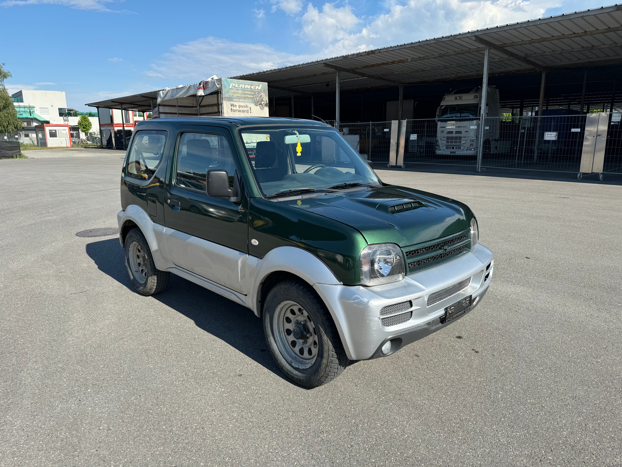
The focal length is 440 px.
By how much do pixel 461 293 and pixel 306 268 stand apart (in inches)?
45.9

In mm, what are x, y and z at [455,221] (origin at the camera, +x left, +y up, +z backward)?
(-1114, 92, -3348)

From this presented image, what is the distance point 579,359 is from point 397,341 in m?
1.73

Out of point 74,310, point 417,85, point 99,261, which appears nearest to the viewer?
point 74,310

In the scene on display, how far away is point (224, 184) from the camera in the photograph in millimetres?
3361

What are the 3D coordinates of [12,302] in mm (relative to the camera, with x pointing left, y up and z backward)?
(3265, -750, -4770)

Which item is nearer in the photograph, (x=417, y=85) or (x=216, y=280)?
(x=216, y=280)

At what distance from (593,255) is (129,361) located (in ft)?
20.1

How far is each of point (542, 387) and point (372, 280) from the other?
1.52 meters

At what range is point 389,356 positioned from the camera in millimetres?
3572

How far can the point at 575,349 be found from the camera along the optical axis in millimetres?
3619

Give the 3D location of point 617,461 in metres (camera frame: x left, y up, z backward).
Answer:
(-1.68, -1.25, -2.39)

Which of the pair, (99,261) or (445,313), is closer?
(445,313)

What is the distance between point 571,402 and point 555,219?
21.9ft

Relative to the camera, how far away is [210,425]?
8.93ft

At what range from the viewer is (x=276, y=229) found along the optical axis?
3.13 m

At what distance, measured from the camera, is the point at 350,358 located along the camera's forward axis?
2822 millimetres

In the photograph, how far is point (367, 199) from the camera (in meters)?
3.47

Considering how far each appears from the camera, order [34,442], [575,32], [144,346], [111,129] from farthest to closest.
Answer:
[111,129] → [575,32] → [144,346] → [34,442]

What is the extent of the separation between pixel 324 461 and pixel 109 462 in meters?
1.19

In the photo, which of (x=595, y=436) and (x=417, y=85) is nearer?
(x=595, y=436)

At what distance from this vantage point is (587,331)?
12.9 ft

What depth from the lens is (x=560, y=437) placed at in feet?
8.48
